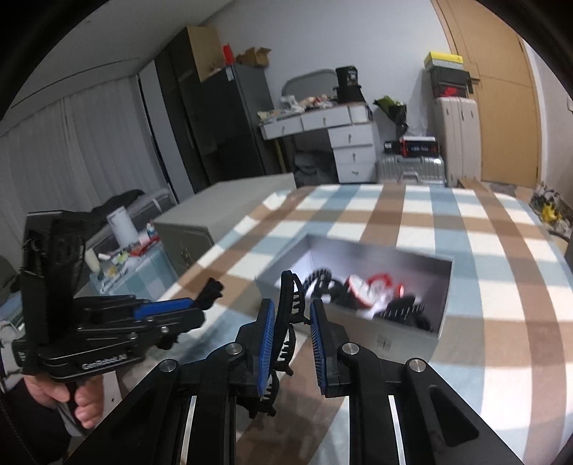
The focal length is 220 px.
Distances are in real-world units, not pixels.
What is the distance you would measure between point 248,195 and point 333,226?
0.925ft

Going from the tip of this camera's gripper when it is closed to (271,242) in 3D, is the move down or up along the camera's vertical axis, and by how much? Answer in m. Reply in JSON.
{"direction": "up", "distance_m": 0.048}

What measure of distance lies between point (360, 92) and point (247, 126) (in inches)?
40.18

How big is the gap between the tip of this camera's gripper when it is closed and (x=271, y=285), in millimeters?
83

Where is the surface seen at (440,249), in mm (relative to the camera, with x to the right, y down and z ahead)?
(221, 1, 280)

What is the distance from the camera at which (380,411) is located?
46mm

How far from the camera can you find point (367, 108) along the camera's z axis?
138.4cm

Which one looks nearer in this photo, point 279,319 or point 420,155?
point 279,319

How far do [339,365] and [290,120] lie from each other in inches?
73.11

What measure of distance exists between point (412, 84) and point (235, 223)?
6.356 ft

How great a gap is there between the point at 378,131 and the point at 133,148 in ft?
10.437

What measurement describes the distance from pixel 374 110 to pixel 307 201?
63.39 inches

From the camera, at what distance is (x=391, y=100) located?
50.54 inches

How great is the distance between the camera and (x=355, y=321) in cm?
16.0

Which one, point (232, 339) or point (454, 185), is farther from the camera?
point (454, 185)

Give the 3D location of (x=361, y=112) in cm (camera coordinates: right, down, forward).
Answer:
(50.4, -100.8, 135.0)

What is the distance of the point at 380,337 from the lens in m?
0.150

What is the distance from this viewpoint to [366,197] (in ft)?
1.640

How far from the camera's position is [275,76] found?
1.768 m

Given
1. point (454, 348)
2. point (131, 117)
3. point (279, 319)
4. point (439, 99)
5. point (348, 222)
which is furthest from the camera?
point (131, 117)

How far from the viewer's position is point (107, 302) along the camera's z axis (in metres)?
0.148

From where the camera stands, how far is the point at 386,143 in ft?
4.258

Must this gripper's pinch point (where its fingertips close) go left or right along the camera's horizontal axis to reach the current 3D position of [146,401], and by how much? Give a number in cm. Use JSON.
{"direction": "left", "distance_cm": 4.9}

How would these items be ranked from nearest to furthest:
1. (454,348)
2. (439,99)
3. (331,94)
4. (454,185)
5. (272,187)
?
(454,348), (272,187), (439,99), (454,185), (331,94)

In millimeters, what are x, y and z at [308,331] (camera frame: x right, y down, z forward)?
(16, 89, 226)

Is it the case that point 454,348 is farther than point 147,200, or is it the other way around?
point 147,200

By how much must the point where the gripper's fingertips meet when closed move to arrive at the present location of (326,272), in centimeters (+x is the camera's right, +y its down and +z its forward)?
(3.5, -1.1, 10.7)
